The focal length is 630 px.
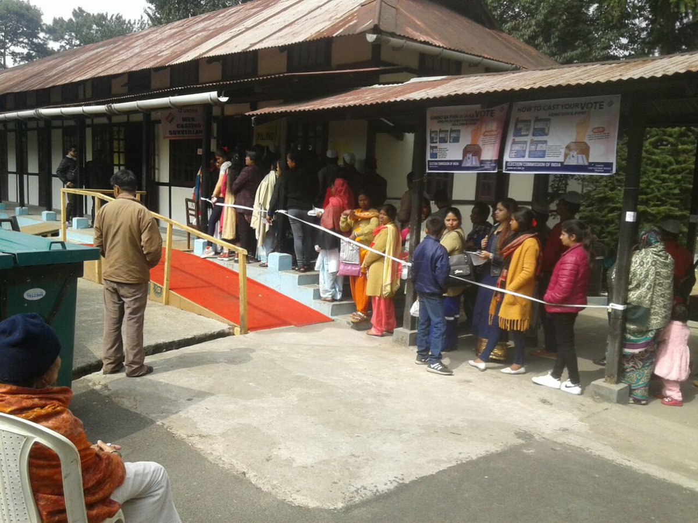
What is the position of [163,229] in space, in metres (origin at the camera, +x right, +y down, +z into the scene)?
(-4.12, -0.71, 13.87)

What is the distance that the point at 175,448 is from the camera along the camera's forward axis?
4.18 m

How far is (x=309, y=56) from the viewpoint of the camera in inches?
402

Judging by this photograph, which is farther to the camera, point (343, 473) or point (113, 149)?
point (113, 149)

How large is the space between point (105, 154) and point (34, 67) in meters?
7.14

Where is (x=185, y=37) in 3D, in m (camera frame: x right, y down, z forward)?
(-3.62, -4.98, 13.91)

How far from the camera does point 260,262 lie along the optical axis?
9422 mm

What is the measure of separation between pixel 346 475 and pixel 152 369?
2.54m

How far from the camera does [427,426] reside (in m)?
4.71

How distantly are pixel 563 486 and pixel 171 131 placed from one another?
36.4 feet

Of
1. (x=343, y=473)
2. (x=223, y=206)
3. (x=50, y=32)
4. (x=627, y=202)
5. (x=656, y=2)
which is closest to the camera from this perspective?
(x=343, y=473)

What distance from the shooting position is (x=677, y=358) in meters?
5.43

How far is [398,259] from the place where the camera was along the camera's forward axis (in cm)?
712

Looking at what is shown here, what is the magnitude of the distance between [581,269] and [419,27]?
540 centimetres

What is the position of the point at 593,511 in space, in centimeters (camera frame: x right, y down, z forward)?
(139, 142, 356)

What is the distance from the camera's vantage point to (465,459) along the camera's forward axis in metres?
4.15

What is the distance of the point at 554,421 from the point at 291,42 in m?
6.63

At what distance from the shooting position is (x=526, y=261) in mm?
5973

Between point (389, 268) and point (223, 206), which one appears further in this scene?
point (223, 206)

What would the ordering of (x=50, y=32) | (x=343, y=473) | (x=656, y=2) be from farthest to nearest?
(x=50, y=32), (x=656, y=2), (x=343, y=473)

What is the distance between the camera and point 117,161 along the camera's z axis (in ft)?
50.2

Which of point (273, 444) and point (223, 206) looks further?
point (223, 206)

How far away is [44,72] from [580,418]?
17397 millimetres
